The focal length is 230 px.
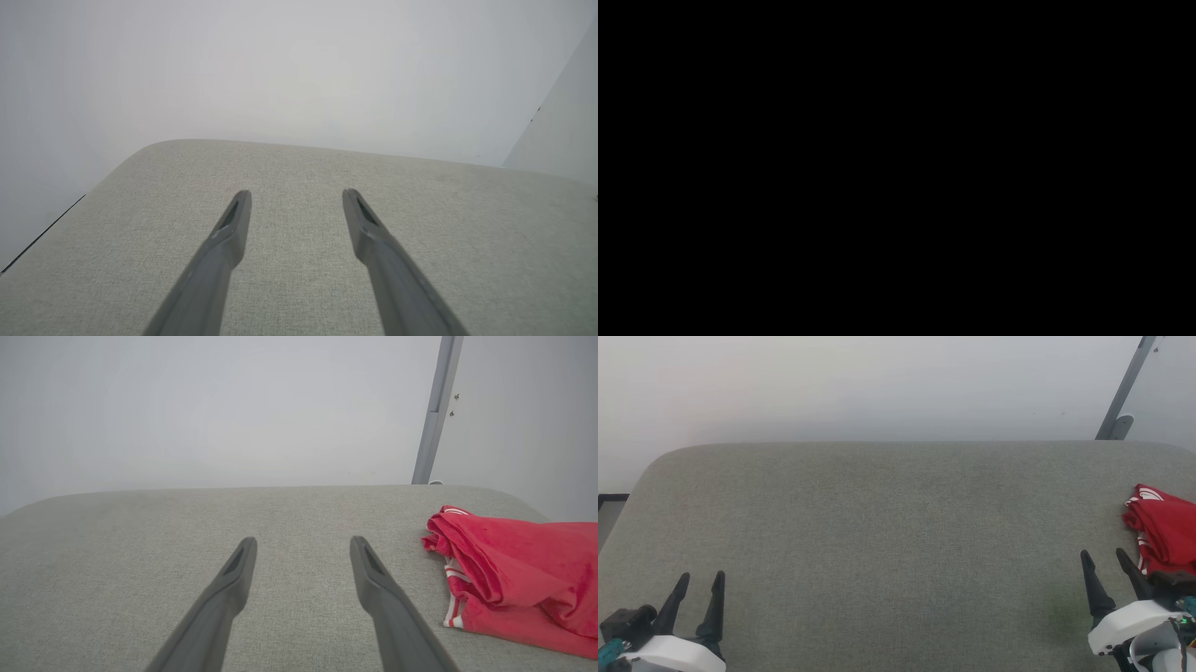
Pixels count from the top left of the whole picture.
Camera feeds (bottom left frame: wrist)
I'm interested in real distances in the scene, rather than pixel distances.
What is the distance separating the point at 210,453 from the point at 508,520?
23.62 inches

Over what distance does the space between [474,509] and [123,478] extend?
82.2cm

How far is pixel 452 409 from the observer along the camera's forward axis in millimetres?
568

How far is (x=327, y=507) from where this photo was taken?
0.37 metres

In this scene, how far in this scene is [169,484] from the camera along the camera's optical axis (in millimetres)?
642

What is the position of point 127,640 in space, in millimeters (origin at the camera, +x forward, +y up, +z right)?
(209, -128, -160)

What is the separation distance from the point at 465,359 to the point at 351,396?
276 mm

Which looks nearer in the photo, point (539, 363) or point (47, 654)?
point (47, 654)

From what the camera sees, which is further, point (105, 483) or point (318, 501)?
point (105, 483)

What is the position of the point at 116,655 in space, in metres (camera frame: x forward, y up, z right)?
(0.201, -0.137, -0.165)

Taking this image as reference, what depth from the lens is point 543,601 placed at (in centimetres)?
19.0

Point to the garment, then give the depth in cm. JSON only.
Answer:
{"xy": [523, 560], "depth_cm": 20.9}

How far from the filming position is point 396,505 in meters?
0.37

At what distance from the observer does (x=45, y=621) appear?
0.23 m

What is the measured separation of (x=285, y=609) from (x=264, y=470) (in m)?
0.45

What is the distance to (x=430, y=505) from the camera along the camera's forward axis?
0.37 metres

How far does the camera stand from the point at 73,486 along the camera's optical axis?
0.65 meters

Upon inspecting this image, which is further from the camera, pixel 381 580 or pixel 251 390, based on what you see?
pixel 251 390
